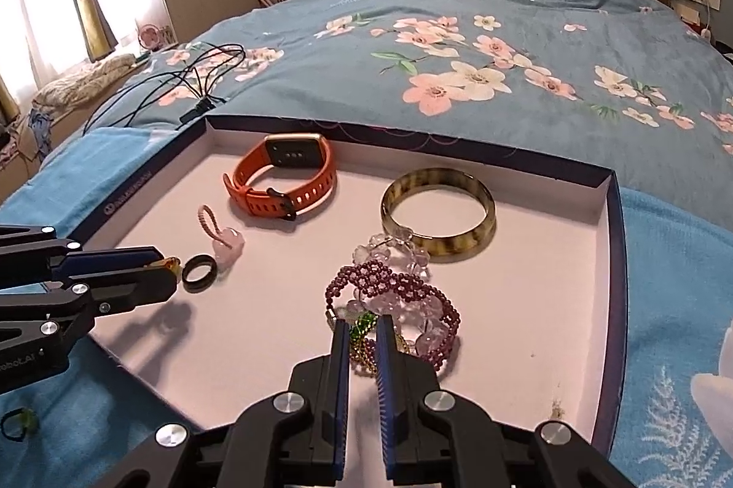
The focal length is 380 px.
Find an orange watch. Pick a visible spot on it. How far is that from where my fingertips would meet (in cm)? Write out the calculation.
Where the fingertips would meet: at (362, 341), depth ~ 12.9 cm
Orange watch: at (301, 151), depth ~ 24.4 cm
Ahead = object depth - fingertip depth = 24.4 - 12.9 = 11.5 cm
Right of the fingertips ~ -4.0 cm
Down from the fingertips ~ -9.4 cm
Straight-line distance = sqrt(ahead**2 + right**2 + down**2) = sqrt(11.5**2 + (-4.0)**2 + (-9.4)**2) = 15.4 cm
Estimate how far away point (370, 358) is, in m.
0.15
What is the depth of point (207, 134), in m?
0.29
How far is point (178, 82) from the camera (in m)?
0.77
